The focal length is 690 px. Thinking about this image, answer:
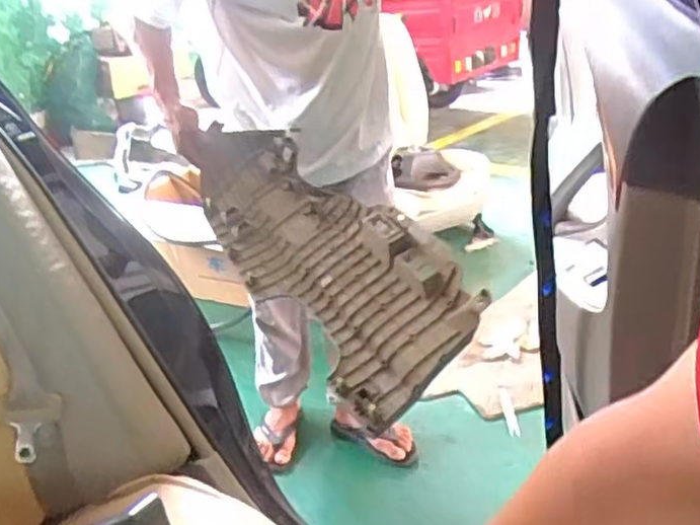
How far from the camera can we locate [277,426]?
161.8 cm

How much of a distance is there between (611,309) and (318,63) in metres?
0.725

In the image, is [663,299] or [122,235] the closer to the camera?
[663,299]

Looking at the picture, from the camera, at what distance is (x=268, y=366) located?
5.278 ft

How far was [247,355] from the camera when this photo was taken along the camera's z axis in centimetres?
199.6

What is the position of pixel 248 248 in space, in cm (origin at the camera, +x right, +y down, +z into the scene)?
(-17.0, -2.3, 115.9)

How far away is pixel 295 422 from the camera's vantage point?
5.367 ft

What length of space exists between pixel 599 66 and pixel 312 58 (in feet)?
1.513

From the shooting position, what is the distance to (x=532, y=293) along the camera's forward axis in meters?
2.155

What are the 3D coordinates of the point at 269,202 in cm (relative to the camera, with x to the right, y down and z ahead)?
(-13.4, -10.1, 115.8)

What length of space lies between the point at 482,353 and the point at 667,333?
1.286m

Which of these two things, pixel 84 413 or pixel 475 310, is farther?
pixel 475 310

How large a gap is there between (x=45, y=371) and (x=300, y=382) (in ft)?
2.963

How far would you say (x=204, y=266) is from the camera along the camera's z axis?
82.77 inches

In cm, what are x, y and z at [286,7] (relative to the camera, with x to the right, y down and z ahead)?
(-10.1, -40.3, 109.6)

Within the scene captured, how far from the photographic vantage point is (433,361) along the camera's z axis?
93.6 centimetres

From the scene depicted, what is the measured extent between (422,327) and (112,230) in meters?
0.488

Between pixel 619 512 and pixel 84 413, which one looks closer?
pixel 619 512

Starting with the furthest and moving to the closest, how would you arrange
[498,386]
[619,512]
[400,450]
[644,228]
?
1. [498,386]
2. [400,450]
3. [644,228]
4. [619,512]

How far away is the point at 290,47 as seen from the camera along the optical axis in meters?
1.152

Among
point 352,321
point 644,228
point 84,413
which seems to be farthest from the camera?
point 352,321

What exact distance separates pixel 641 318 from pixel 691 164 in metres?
0.156

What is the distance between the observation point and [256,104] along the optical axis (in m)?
1.220
